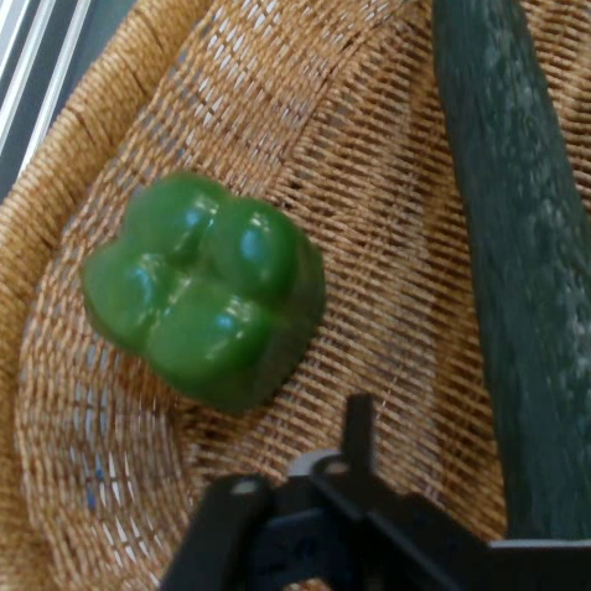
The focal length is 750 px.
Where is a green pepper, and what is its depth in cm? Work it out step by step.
Location: (206, 288)
Opposite edges: (152, 367), (269, 204)
Size in pixels = sqrt((269 - 152)^2 + (367 - 204)^2) = 201 px
True size: about 5.8 cm
Distance from the camera = focal length * true size / size in pixels = 750 * 5.8 / 201 = 21.6 cm
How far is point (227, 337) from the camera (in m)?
0.213
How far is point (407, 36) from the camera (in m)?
0.327
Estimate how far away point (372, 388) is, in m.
0.272
